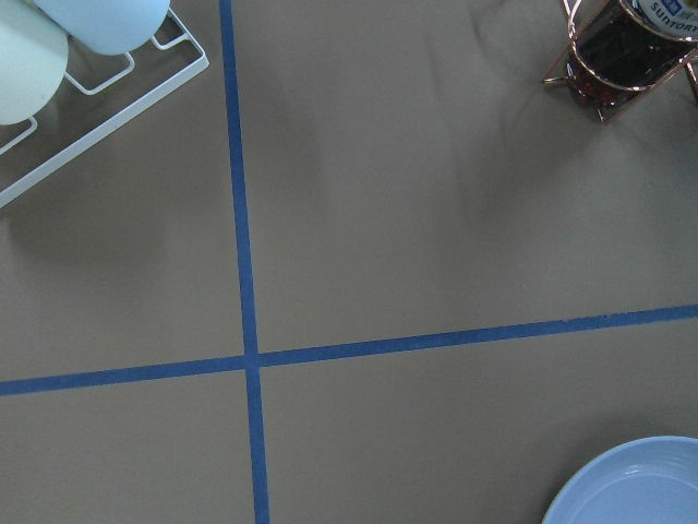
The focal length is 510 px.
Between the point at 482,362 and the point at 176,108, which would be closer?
the point at 482,362

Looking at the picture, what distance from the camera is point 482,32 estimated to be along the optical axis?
423 millimetres

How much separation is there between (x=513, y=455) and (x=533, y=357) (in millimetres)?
72

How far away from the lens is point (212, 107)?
0.402 metres

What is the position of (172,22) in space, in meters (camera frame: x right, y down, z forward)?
(-0.143, -0.197, 0.411)

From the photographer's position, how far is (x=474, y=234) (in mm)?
391

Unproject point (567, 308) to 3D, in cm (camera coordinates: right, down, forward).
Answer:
(16.5, 3.3, 38.3)

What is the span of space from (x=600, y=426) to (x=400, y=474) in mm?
150

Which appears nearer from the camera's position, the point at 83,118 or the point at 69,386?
the point at 69,386

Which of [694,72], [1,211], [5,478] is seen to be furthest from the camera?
[694,72]

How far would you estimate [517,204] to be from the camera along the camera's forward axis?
1.302 feet

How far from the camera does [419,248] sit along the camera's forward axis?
0.388 metres

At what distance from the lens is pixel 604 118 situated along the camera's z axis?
1.351 feet

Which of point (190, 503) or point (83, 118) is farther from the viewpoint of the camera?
point (83, 118)

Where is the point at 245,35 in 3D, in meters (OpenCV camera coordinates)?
(-0.085, -0.188, 0.415)

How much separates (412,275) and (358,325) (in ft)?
0.184

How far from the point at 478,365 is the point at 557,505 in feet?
0.340

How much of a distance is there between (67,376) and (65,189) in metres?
0.140

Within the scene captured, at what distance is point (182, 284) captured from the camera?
1.234 ft

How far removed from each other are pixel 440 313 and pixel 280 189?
0.154 metres

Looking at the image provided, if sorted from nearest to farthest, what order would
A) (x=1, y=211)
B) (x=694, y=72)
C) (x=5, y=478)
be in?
(x=5, y=478), (x=1, y=211), (x=694, y=72)

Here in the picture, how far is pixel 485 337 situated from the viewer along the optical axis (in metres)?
0.377

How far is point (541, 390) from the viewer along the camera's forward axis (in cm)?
37.2
